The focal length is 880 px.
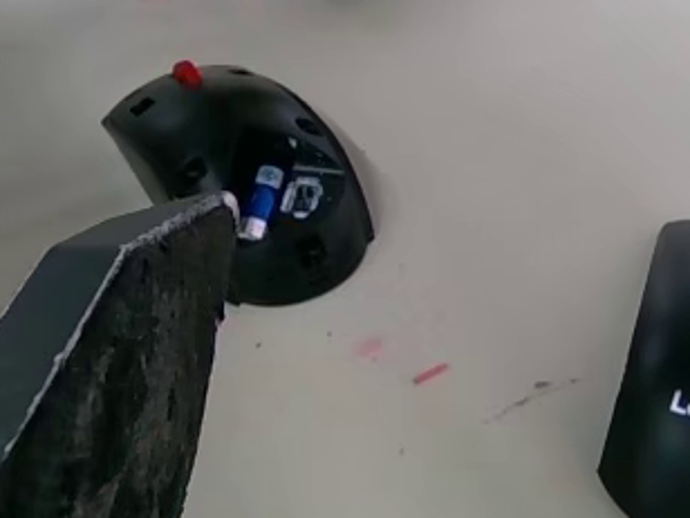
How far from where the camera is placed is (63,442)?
0.066 metres

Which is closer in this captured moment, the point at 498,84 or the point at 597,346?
the point at 597,346

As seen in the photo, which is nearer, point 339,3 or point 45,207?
point 45,207

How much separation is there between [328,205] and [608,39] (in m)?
0.168

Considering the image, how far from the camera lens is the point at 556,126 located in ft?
1.056

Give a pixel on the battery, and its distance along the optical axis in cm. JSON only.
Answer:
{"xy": [258, 207], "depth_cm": 26.7}

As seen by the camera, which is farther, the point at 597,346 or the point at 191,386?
the point at 597,346

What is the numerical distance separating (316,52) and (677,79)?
0.486ft

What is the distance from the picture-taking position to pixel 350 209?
0.274 metres

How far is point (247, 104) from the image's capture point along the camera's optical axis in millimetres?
289

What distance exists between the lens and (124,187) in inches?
12.17

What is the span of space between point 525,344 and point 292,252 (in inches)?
2.91

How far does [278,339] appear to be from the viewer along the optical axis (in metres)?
0.263

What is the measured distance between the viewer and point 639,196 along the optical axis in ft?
0.972

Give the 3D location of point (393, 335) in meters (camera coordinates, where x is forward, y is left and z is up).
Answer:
(0.263, -0.014, -0.022)

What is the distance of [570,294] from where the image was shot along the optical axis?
270 mm

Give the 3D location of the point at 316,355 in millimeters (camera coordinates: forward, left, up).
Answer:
(259, 8, -27)

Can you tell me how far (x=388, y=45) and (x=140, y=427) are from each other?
30.0 cm
